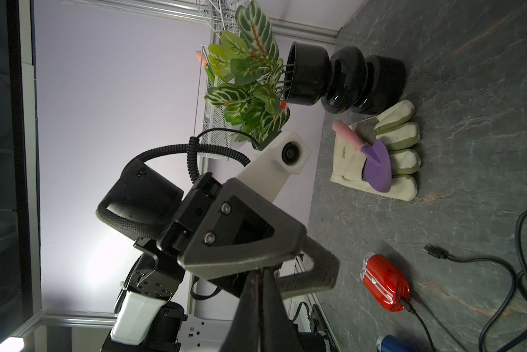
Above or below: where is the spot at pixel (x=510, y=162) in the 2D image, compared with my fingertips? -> above
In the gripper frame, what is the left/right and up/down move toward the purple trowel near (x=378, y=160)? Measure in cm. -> 20.3 cm to the right / 4.7 cm down
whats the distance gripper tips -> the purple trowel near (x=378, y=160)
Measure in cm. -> 32.7 cm
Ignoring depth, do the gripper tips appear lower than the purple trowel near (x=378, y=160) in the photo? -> yes
